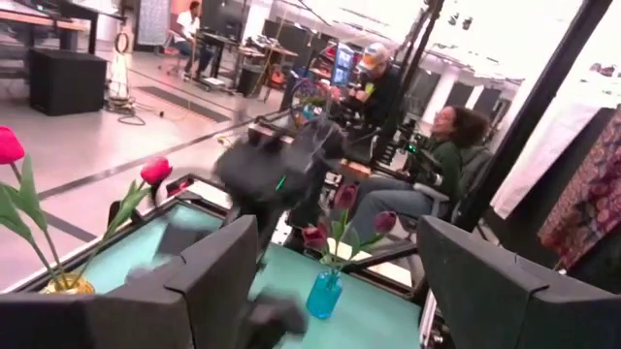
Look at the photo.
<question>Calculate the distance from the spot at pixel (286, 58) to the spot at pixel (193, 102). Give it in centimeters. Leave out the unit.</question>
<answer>172.9</answer>
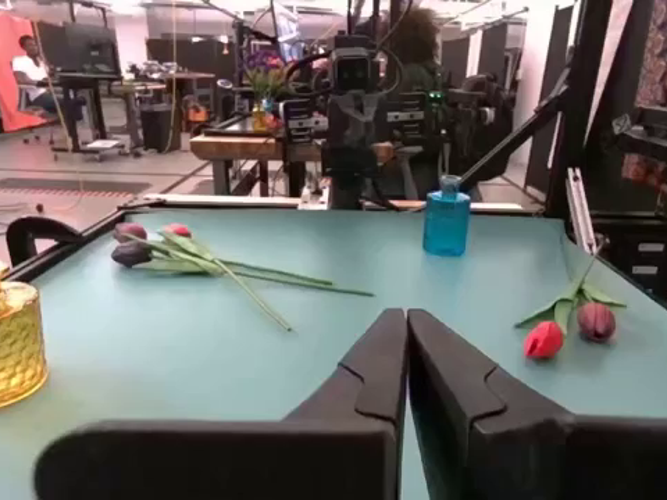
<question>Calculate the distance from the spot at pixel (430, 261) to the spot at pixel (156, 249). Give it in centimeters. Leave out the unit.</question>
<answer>35.6</answer>
